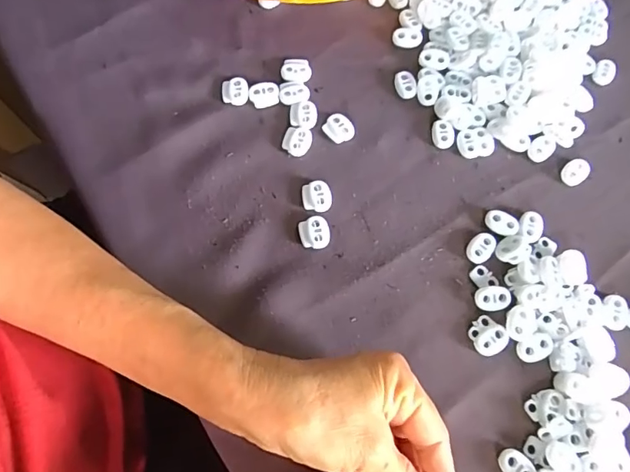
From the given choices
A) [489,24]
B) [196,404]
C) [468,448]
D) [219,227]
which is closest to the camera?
[196,404]

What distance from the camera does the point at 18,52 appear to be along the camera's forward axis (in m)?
0.367

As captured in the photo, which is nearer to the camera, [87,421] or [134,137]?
[87,421]

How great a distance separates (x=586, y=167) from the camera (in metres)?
0.340

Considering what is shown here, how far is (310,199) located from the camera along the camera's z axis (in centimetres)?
32.1

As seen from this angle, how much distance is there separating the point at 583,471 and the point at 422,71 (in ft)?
0.922

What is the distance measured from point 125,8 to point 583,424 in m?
0.433

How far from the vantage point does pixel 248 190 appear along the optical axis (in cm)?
32.5

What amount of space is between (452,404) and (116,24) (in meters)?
0.365

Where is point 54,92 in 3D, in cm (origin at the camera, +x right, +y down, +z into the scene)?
(-18.9, -10.4, 34.5)

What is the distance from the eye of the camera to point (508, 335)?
0.966ft

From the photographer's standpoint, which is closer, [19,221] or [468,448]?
[19,221]

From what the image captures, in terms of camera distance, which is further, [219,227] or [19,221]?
[219,227]

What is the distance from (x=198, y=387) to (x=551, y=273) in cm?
22.7

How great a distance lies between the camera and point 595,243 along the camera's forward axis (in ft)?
1.068

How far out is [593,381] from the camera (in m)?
0.281

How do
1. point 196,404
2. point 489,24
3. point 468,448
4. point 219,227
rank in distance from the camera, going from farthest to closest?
point 489,24 > point 219,227 > point 468,448 > point 196,404

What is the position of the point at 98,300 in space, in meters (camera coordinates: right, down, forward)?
(-0.103, 0.031, 0.227)

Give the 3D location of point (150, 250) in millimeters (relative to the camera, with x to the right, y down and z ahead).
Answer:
(-106, 9, 308)

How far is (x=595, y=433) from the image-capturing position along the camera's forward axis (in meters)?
0.277

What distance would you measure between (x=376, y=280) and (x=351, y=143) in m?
0.102

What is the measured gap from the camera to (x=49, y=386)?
273mm

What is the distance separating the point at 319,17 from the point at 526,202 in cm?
21.7
